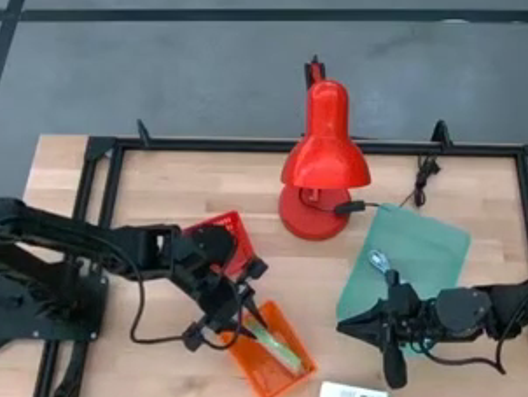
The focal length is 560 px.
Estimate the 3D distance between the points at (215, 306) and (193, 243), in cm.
10.5
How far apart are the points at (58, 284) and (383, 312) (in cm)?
52.6
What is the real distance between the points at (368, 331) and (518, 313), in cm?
22.0
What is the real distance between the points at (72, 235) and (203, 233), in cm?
17.5
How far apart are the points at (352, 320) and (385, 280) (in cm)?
8.4
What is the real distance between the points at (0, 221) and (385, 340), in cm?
54.9
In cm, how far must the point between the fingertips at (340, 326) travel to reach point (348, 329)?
1.8
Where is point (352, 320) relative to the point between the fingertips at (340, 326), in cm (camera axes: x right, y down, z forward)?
1.9, -1.0, -0.8
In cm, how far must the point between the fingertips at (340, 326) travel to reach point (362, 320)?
3.8
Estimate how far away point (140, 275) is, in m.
0.81
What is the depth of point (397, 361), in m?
0.80
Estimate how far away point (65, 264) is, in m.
0.92
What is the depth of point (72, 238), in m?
0.75
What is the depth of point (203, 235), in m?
0.80
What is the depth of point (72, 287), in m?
0.93
